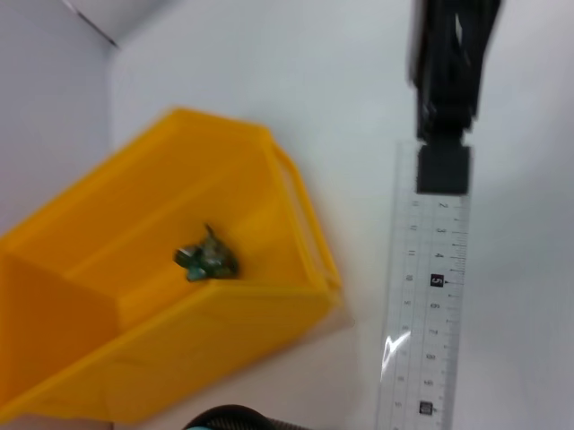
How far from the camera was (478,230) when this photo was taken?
344mm

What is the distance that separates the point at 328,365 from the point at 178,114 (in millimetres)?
192

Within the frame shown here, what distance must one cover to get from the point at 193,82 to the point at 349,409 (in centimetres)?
36.8

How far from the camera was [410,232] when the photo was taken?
369 mm

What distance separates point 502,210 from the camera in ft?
1.12

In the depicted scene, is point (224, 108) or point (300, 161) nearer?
point (300, 161)

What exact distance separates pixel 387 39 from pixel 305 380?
27.4 cm

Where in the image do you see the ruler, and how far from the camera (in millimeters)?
(430, 313), 340 millimeters

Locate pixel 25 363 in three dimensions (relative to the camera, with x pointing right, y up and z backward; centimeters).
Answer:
(-17.0, -9.7, -36.7)

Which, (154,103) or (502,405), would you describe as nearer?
(502,405)

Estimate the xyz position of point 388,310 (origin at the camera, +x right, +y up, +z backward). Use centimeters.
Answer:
(7.0, -6.0, -35.5)

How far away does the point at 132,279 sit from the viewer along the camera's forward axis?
46.9 cm

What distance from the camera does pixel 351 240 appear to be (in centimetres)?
39.1

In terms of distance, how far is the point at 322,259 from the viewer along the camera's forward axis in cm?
36.2

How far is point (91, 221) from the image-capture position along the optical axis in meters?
0.40

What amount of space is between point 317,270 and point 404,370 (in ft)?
0.27

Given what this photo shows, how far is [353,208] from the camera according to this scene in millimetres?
400

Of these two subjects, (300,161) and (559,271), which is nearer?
(559,271)
